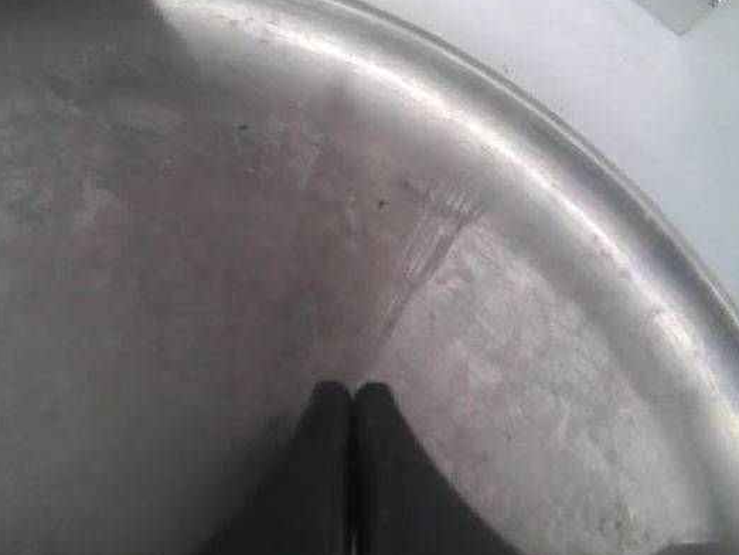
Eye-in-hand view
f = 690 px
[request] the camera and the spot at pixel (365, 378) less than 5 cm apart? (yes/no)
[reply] no
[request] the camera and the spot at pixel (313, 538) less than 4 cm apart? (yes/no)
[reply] no
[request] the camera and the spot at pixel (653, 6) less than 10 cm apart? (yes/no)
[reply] no
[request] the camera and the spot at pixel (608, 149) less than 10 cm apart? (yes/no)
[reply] no
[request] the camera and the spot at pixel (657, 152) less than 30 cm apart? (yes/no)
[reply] yes
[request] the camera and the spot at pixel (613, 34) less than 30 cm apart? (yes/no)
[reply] yes
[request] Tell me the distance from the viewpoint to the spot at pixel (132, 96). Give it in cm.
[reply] about 13.3 cm
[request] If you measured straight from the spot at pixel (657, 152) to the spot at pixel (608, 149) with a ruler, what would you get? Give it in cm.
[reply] about 1.9 cm
